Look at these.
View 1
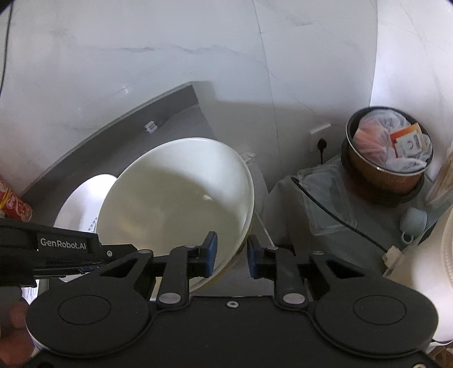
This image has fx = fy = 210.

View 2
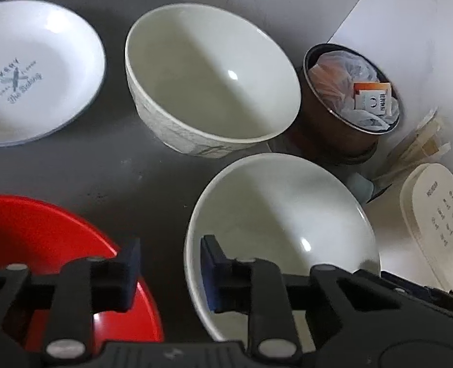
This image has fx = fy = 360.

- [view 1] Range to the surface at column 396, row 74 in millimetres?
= 406
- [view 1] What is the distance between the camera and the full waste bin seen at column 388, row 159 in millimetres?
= 356
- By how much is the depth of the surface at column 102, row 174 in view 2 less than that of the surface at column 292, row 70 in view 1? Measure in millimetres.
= 137
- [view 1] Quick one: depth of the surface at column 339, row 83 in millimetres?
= 489
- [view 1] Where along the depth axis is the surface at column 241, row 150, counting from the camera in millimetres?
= 562
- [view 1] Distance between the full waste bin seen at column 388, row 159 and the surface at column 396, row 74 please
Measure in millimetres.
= 309
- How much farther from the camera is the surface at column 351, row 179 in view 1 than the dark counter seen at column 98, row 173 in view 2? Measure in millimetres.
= 167
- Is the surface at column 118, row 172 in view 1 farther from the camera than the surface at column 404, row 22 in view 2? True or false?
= False
